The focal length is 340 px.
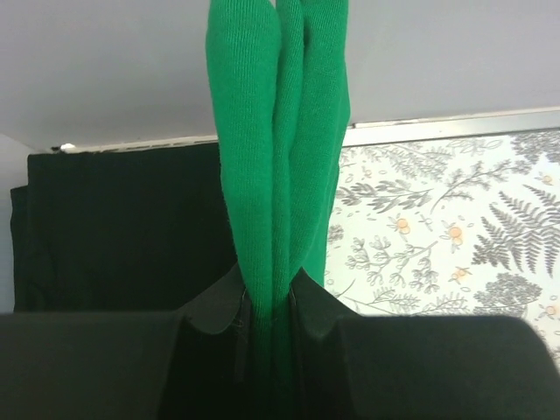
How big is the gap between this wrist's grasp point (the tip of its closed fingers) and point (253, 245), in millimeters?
47

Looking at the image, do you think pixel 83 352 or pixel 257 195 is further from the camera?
pixel 257 195

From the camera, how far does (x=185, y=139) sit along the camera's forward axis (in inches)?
15.63

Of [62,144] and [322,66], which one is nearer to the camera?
[322,66]

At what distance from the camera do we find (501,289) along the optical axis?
0.36 metres

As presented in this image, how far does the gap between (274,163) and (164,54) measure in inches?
7.89

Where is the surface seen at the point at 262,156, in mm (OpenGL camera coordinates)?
(-3, 17, -101)

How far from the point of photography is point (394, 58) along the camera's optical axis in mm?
288

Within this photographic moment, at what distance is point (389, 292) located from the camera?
360 millimetres

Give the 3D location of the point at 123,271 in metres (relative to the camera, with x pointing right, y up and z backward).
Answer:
(-0.137, -0.054, -0.315)

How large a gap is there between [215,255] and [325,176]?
0.22 metres

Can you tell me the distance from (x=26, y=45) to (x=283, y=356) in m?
0.27

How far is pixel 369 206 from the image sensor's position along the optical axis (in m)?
0.38

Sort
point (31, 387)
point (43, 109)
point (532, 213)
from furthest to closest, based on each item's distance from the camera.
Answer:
1. point (532, 213)
2. point (43, 109)
3. point (31, 387)

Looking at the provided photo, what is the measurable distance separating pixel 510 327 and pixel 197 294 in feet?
0.98

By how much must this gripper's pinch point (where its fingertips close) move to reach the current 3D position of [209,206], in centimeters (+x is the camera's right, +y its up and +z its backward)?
(-5.9, 2.5, -17.6)

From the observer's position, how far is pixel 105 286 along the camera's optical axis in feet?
1.02

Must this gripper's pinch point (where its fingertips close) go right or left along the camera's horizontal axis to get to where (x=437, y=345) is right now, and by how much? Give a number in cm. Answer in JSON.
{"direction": "right", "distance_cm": 1.6}

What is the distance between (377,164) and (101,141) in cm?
31.6

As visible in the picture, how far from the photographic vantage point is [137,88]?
0.978 feet

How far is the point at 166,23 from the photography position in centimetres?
22.6

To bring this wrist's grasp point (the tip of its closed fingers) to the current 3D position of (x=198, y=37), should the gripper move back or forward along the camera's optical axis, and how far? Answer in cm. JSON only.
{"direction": "forward", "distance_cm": 9.4}

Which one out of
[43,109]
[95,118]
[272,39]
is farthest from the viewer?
[95,118]

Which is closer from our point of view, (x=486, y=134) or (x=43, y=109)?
(x=43, y=109)

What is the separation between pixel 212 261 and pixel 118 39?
190 millimetres

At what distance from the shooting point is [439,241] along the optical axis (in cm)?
36.9

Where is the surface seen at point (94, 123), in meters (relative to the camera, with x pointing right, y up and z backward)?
(-0.184, 0.092, -0.351)
